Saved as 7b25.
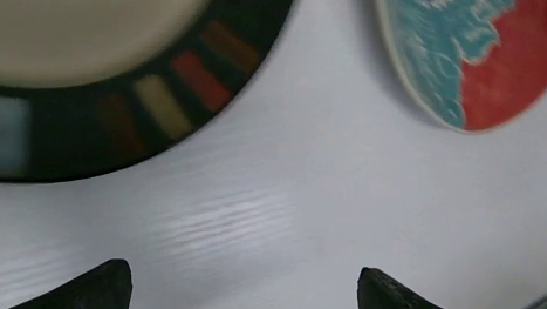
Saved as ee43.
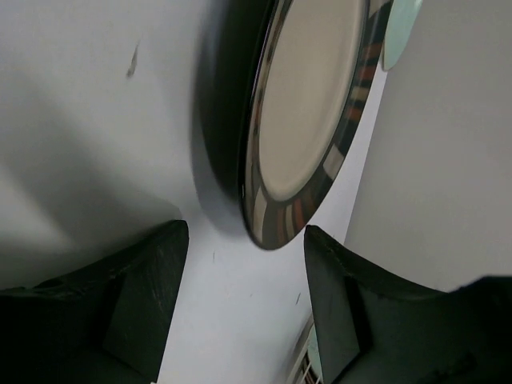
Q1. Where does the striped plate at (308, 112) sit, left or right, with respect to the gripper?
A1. Right

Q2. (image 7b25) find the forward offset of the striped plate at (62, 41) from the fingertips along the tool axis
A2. Approx. 0.073 meters

